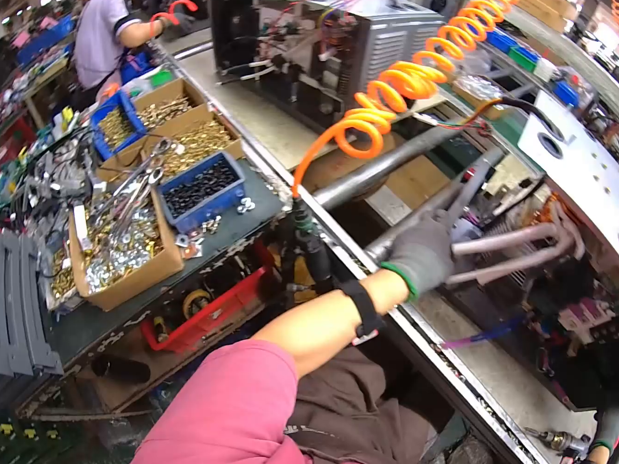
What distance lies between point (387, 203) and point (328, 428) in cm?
64.5

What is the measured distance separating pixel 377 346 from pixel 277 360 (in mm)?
287

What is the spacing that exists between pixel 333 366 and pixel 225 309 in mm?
384

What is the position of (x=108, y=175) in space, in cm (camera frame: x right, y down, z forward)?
(-40.9, -11.9, 46.5)

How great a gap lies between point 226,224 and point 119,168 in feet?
0.893

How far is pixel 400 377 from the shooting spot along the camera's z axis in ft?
1.567

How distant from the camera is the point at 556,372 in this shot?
1.603 feet

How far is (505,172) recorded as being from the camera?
616 millimetres

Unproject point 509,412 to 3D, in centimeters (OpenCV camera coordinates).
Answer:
(34.5, 31.2, 32.9)

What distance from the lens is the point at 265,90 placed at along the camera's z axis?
0.698 metres

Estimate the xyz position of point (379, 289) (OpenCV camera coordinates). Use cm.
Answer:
(8.0, 6.5, 31.6)

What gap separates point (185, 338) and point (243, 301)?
201 mm

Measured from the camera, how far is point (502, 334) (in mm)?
394

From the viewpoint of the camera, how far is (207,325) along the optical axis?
0.732 meters

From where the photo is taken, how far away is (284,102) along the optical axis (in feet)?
2.162

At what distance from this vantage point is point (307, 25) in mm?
493

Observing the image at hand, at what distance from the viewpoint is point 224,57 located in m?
0.694
